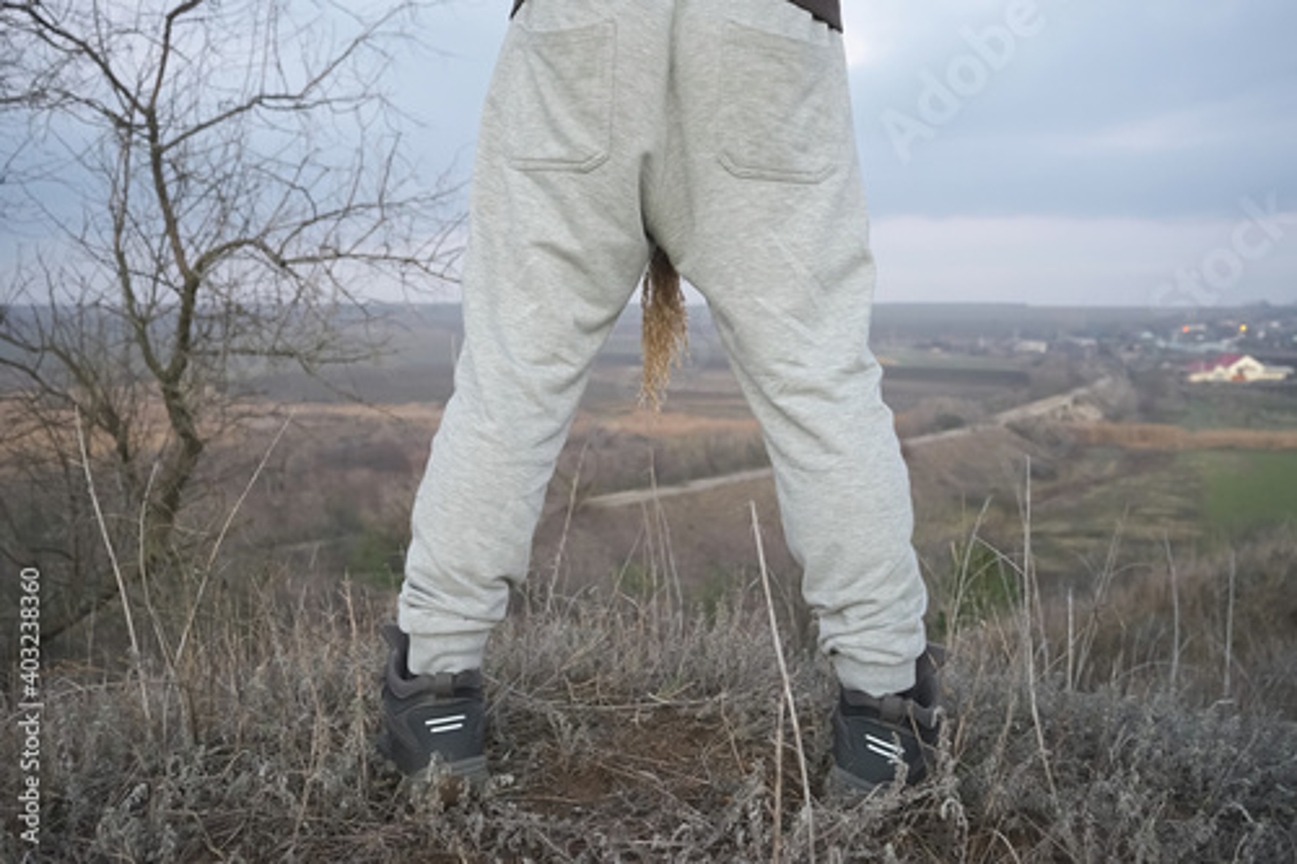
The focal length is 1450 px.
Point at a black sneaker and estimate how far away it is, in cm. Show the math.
Position in the image: (431, 717)
Edges: (385, 626), (470, 784)
Apparent size = √((470 - 385)² + (784 - 626)²) = 179 px
True size ≈ 19.5 cm
Distance = focal length × true size / apparent size = 1450 × 19.5 / 179 = 158.0 cm
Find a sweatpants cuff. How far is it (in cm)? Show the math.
Position in the image: (447, 652)
Edges: (411, 655), (483, 647)
Apparent size = √((483 - 411)² + (655 - 647)²) = 72 px
True size ≈ 7.9 cm
Distance = focal length × true size / apparent size = 1450 × 7.9 / 72 = 159.1 cm
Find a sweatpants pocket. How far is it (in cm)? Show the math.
Position in the image: (779, 107)
Edges: (756, 29), (805, 182)
Apparent size = √((805 - 756)² + (182 - 29)²) = 161 px
True size ≈ 16.8 cm
Distance = focal length × true size / apparent size = 1450 × 16.8 / 161 = 151.3 cm
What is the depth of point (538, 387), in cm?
153.3
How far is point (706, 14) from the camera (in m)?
1.499
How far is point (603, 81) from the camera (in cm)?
150.2
